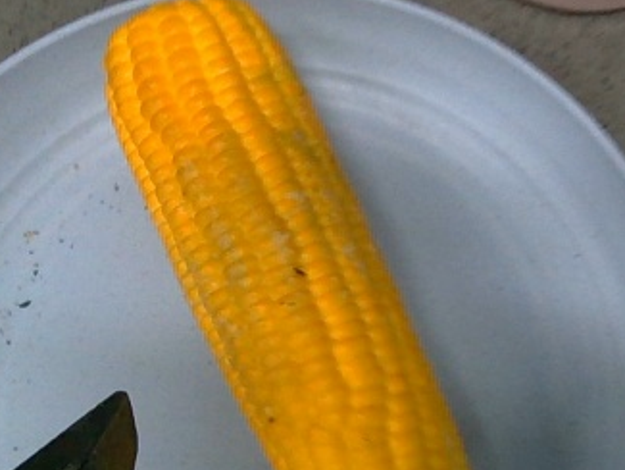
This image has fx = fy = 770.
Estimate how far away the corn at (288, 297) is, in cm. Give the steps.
True size ≈ 4.4 cm
Edges: (207, 333), (381, 256)
Size in the image = √((381 − 207)² + (333 − 256)²) = 190 px
Depth = focal length × true size / size in the image = 770 × 4.4 / 190 = 17.8 cm
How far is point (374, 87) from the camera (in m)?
0.23
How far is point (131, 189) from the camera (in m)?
0.22
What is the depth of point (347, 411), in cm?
16.3
